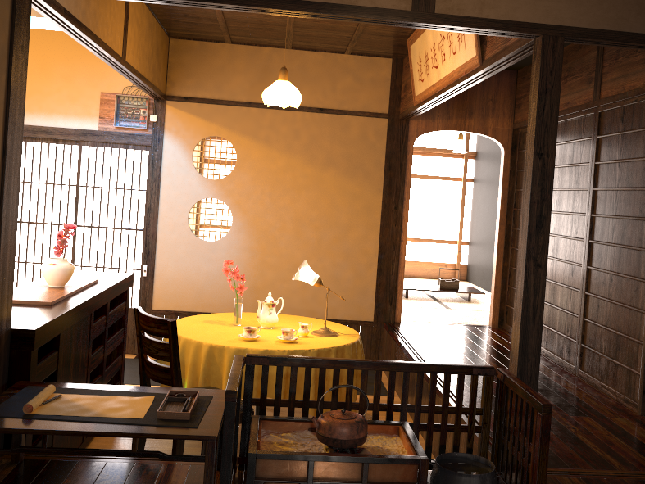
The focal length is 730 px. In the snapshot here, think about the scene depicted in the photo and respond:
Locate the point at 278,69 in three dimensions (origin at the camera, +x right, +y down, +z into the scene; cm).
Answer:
(-43, -167, 697)

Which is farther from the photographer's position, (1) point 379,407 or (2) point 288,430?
(1) point 379,407

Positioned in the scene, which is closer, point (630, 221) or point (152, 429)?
point (152, 429)

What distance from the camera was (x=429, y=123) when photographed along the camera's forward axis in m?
7.09

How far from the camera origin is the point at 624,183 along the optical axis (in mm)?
4806

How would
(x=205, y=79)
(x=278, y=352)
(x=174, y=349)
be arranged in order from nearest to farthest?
1. (x=174, y=349)
2. (x=278, y=352)
3. (x=205, y=79)

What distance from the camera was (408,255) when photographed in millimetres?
15676

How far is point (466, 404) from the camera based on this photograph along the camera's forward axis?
445cm

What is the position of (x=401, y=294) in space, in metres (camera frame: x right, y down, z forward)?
(0.78, 0.52, 7.19)

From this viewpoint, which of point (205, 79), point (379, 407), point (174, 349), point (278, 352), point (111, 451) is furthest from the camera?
point (205, 79)

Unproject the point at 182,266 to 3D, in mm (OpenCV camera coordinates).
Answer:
(-1342, 233, 7042)

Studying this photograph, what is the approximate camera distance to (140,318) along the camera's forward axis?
4001 millimetres

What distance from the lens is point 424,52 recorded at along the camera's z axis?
555cm

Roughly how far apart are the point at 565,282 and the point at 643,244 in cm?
123

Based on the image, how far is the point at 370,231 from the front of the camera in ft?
23.4

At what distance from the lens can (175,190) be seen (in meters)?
6.98

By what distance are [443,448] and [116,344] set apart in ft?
8.91

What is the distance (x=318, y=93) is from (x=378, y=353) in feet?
8.58

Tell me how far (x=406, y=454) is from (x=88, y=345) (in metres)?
2.28

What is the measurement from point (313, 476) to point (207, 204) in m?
15.5

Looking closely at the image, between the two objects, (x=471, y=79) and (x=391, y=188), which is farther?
(x=391, y=188)

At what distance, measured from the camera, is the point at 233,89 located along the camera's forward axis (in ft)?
22.8

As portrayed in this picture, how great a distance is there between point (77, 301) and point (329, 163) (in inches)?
138
